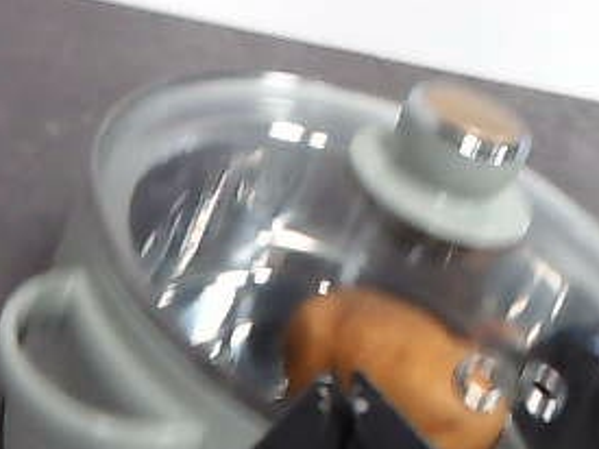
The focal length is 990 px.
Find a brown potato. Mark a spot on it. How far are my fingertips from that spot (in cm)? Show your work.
Where the fingertips would meet: at (339, 405), depth ≈ 13.3 cm
Brown potato: at (351, 330), depth ≈ 38.0 cm
Forward = object depth − fingertip depth = 38.0 − 13.3 = 24.7 cm
Right of the fingertips ≈ 0.4 cm
Down from the fingertips ≈ 2.1 cm
Straight-line distance = √(forward² + right² + down²) = √(24.7² + 0.4² + 2.1²) = 24.8 cm
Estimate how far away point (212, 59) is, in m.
0.80
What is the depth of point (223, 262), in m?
0.42
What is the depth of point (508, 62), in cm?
105.2
